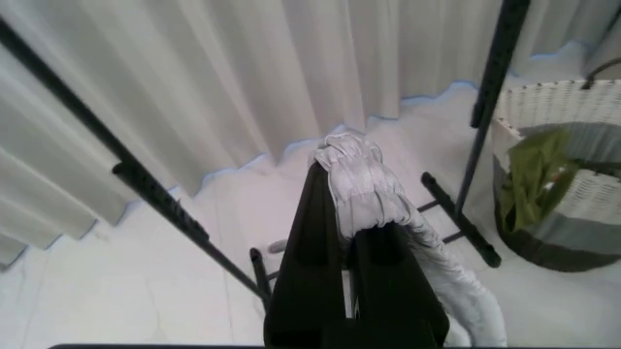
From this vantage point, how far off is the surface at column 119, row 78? ~1.041m
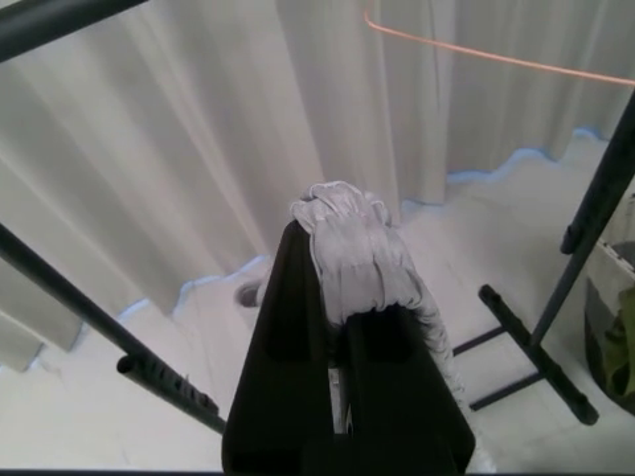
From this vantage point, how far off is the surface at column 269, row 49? ~0.967m
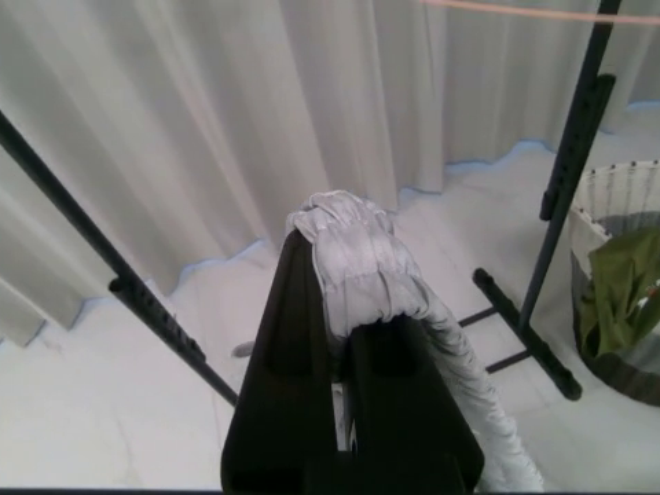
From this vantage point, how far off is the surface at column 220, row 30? ~1.025m
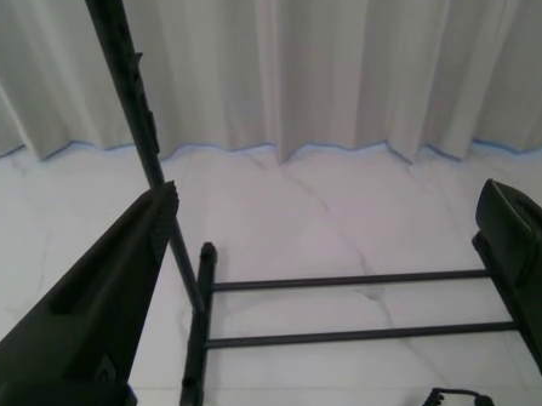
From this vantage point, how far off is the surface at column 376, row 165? ~1.295m
